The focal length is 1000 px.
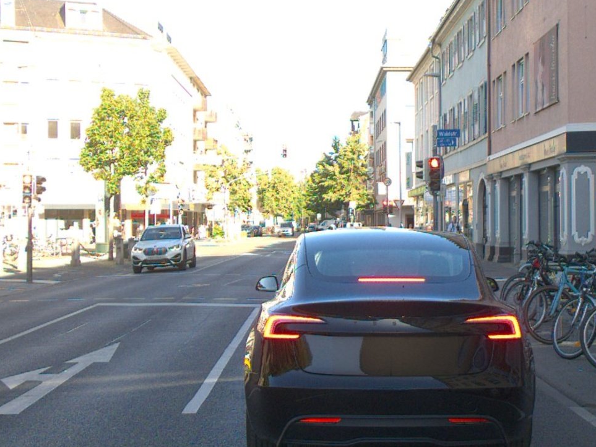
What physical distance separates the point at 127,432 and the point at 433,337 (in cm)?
273

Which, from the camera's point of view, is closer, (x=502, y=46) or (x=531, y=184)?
(x=531, y=184)

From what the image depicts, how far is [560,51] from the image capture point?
27902 millimetres

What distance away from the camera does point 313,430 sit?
5663 mm

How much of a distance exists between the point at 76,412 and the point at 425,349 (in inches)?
146

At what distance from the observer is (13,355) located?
483 inches

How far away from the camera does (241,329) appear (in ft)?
47.5

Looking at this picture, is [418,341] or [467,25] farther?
[467,25]

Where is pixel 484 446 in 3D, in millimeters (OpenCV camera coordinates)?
(1137, 1296, 6043)

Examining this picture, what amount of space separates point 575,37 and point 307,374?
2320cm

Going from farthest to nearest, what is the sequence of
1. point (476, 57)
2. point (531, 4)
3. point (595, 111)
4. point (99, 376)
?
point (476, 57), point (531, 4), point (595, 111), point (99, 376)

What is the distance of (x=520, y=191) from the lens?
3485 cm

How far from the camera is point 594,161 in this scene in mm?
26767

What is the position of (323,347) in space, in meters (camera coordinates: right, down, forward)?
(0.15, 0.68, 5.75)

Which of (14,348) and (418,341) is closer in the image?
(418,341)

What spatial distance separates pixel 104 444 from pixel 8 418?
135 cm

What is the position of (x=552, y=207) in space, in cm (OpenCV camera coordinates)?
(771, -47, 2986)

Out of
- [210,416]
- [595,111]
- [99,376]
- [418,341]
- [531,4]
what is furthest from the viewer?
[531,4]

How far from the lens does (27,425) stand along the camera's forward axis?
306 inches

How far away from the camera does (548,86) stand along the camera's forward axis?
29.3 m

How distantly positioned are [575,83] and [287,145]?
38.8 m

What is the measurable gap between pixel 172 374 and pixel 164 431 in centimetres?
287

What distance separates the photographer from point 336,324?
228 inches
